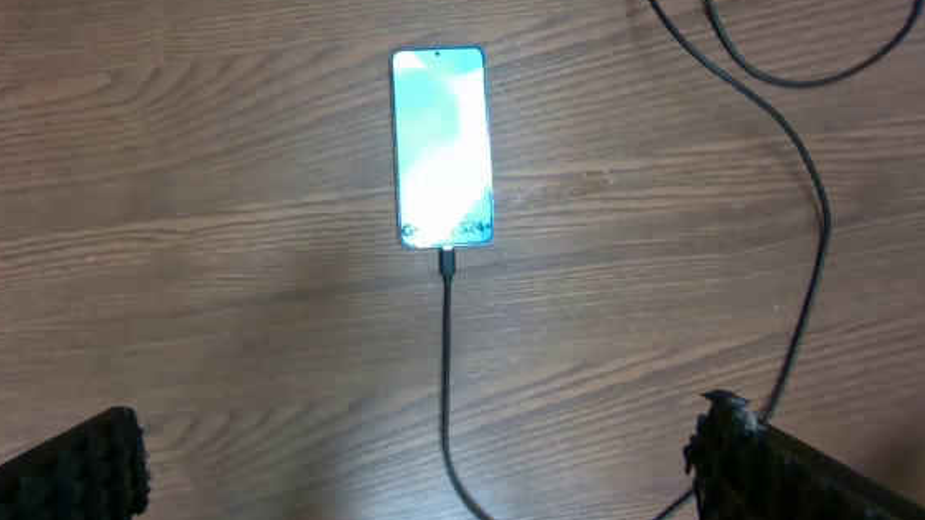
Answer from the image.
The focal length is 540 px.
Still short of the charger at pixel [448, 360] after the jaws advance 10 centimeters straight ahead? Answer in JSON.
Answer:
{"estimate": true}
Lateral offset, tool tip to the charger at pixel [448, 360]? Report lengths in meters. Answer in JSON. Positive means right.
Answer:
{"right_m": 0.037}
